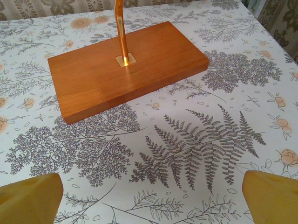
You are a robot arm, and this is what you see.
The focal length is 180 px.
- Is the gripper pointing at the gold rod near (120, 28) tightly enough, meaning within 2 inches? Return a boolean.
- False
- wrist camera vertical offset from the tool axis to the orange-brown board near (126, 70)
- 0.7 inches up.
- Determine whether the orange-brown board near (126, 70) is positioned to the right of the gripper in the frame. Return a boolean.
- False
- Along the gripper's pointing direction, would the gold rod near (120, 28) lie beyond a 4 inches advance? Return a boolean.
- True
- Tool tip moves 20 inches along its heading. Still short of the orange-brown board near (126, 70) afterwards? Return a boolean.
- False
